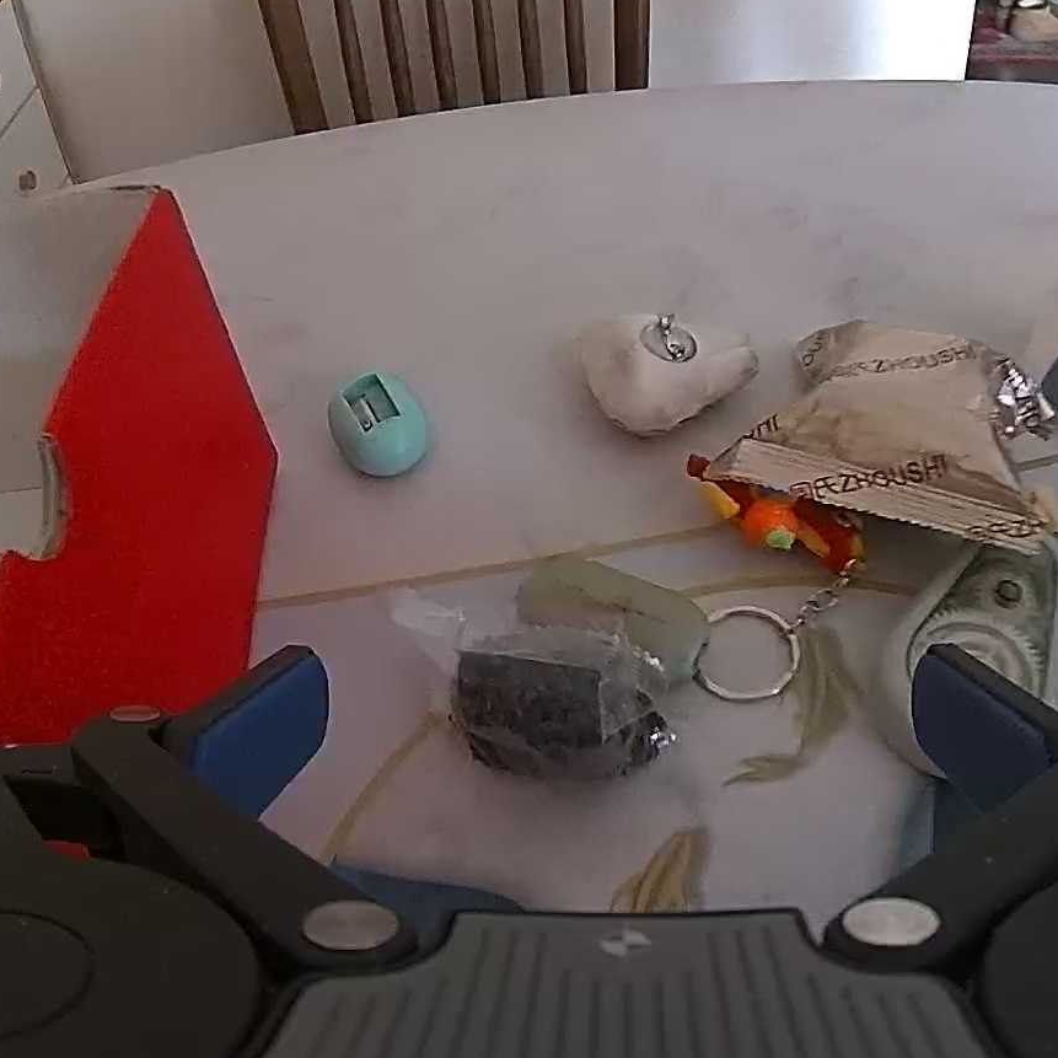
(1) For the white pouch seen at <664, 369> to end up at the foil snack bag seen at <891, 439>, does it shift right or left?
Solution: right
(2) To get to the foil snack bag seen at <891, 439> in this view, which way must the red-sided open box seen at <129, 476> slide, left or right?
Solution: right
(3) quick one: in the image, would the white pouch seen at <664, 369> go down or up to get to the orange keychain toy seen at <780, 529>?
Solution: down
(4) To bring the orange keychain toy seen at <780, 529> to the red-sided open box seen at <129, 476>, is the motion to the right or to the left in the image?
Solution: left
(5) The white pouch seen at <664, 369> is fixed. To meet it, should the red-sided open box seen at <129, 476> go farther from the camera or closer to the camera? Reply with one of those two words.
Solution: farther
